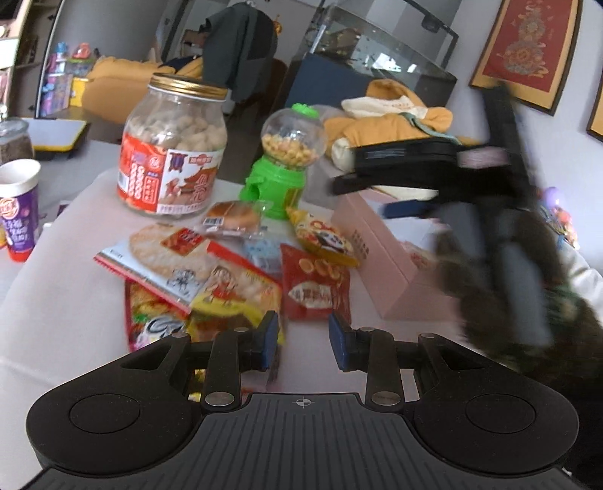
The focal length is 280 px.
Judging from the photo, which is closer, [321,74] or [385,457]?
[385,457]

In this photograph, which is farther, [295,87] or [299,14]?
[299,14]

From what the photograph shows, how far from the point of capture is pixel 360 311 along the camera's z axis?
275 millimetres

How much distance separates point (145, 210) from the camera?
25.6 centimetres

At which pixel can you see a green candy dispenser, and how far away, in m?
(286, 158), 0.332 m

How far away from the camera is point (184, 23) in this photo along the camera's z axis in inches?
137.68

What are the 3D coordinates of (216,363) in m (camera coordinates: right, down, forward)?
(-0.025, 0.034, 0.075)

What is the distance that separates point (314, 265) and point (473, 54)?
6.787 feet

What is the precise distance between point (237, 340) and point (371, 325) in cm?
19.9

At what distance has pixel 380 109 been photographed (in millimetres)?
1109

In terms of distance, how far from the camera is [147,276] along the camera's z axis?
0.170 meters

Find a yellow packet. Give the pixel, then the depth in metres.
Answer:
(326, 239), 0.306 metres

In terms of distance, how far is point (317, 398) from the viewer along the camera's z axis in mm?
61

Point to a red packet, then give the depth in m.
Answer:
(315,285), 0.244 m

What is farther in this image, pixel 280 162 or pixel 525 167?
pixel 280 162

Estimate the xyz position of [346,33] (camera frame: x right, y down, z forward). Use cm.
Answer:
(25.5, -125.8, 127.9)

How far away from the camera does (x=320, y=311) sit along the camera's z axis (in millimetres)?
234

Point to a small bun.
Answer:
[234,219]

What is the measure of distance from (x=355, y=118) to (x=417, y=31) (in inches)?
57.49

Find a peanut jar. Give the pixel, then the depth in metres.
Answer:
(173, 147), 0.233 metres

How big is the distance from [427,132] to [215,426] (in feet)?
4.173

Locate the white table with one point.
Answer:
(57,302)

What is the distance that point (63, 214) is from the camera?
206 mm
